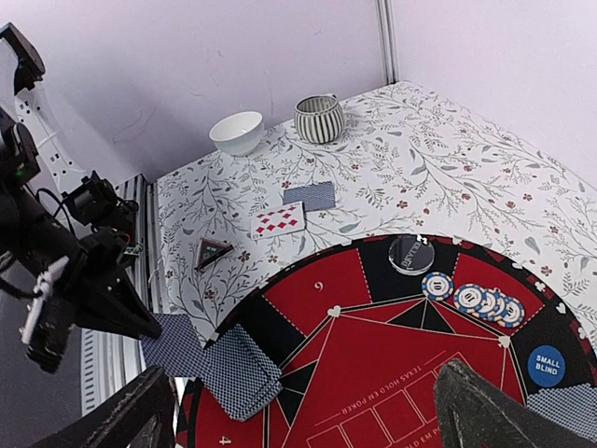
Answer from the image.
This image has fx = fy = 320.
Using a depth slice that isolates whichever of the blue disc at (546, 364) and the playing card at (276, 221) is nearer, would the slice exclude the playing card at (276, 221)? Answer: yes
Moving the playing card at (276, 221) and the blue disc only sideways so that one eclipses the other as seen from the camera, which gets eclipsed, the playing card at (276, 221) or the blue disc? Answer: the playing card
Between the playing card at (276, 221) and the blue disc, which would max() with key set to pixel x return, the playing card at (276, 221) or the blue disc? Answer: the blue disc
If x-coordinates increased from the right edge toward the left edge, would the playing card at (276, 221) have a higher x-coordinate than the blue disc? Answer: yes
